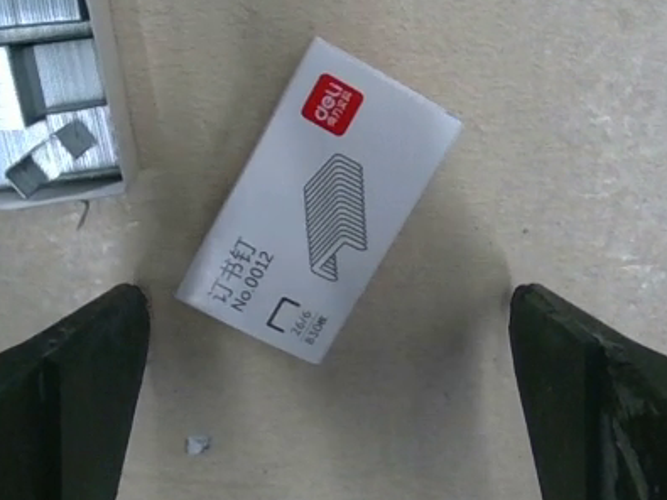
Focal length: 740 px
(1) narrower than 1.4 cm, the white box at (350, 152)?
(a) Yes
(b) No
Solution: (b) No
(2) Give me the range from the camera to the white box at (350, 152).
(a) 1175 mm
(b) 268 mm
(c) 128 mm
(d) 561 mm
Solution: (c) 128 mm
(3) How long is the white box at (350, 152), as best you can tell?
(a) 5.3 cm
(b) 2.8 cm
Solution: (a) 5.3 cm
